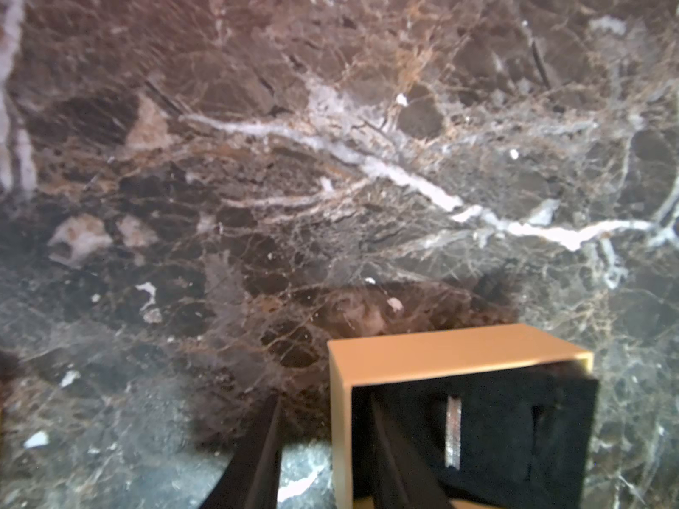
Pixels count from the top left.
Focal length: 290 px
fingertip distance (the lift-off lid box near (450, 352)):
4.5 centimetres.
